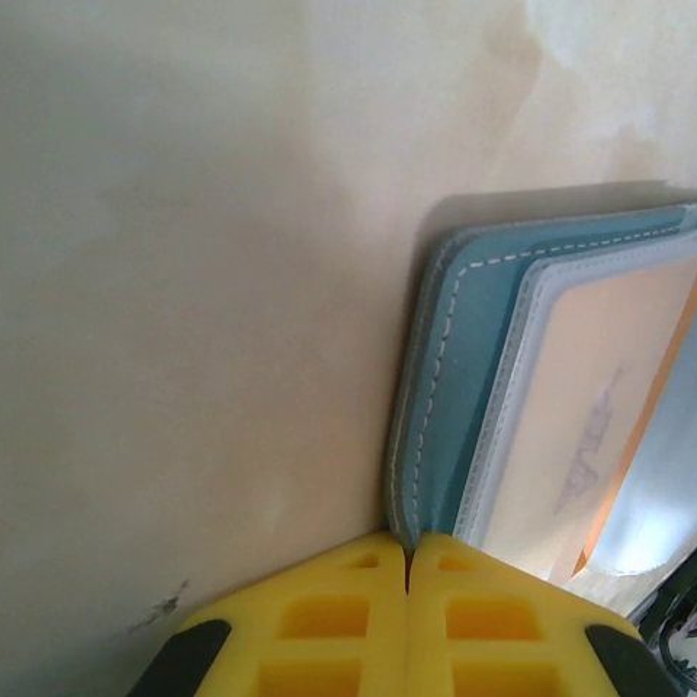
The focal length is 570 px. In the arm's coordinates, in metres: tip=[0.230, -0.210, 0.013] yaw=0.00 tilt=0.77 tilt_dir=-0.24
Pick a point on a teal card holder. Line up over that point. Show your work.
Teal card holder: at (456, 349)
Spot straight below the gripper: (397, 552)
Error right in the image ≈ 0.006 m
Error up in the image ≈ 0.041 m
Image right, in the arm's axes = (cos(yaw), sin(yaw)) = (cos(0.00), sin(0.00)) = (1.000, 0.000)
Image up, in the arm's axes = (-sin(yaw), cos(yaw)) = (0.000, 1.000)
Move = error right × image right + error up × image up = 0.006 × (1.000, 0.000) + 0.041 × (0.000, 1.000) = (0.006, 0.041) m
New position = tip + move = (0.230, -0.210) + (0.006, 0.041) = (0.236, -0.169) m
Length of the move = √(0.006² + 0.041²) = 0.041 m
Lined up to begin with (within 0.02 m)? 0.041 ≥ 0.02, so no
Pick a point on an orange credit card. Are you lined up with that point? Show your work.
Orange credit card: at (609, 392)
Spot straight below the gripper: (397, 552)
Error right in the image ≈ 0.045 m
Error up in the image ≈ 0.014 m
Image right, in the arm's axes = (cos(yaw), sin(yaw)) = (cos(0.00), sin(0.00)) = (1.000, 0.000)
Image up, in the arm's axes = (-sin(yaw), cos(yaw)) = (0.000, 1.000)
Move = error right × image right + error up × image up = 0.045 × (1.000, 0.000) + 0.014 × (0.000, 1.000) = (0.045, 0.014) m
New position = tip + move = (0.230, -0.210) + (0.045, 0.014) = (0.275, -0.196) m
Length of the move = √(0.045² + 0.014²) = 0.047 m
Lined up (within 0.02 m)? 0.047 ≥ 0.02, so no
